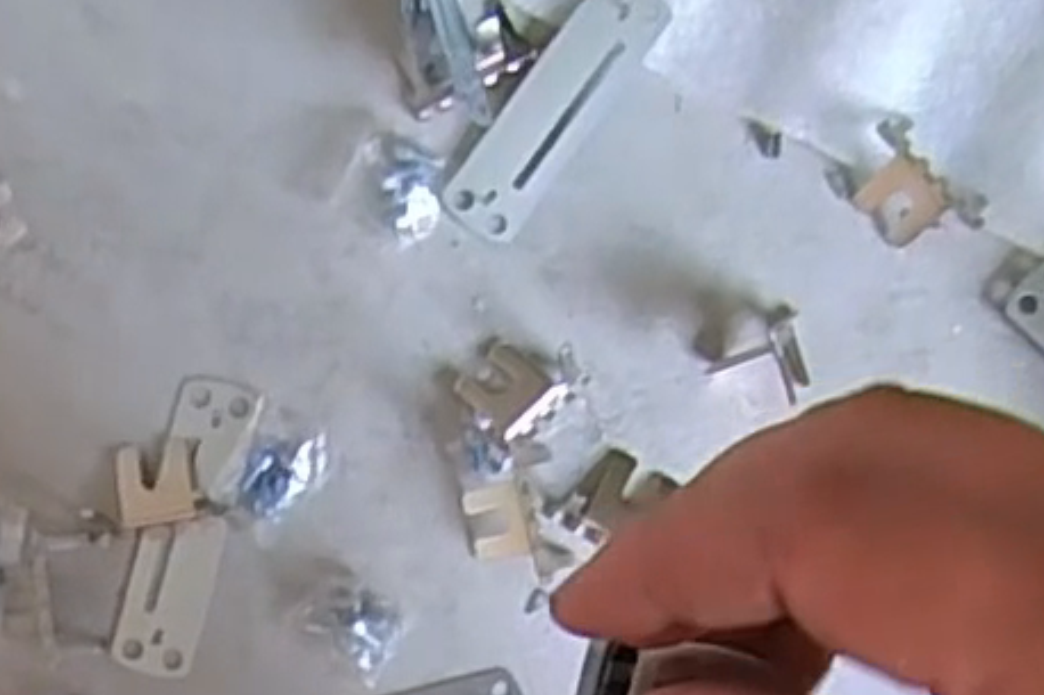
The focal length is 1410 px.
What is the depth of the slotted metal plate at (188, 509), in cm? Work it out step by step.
Opposite edges: (203, 377), (125, 667)
Physical size ≈ 9.7 cm
Apparent size = √((203 - 125)² + (667 - 377)²) = 300 px
Distance from the camera = focal length · physical size / apparent size = 1410 · 9.7 / 300 = 45.6 cm
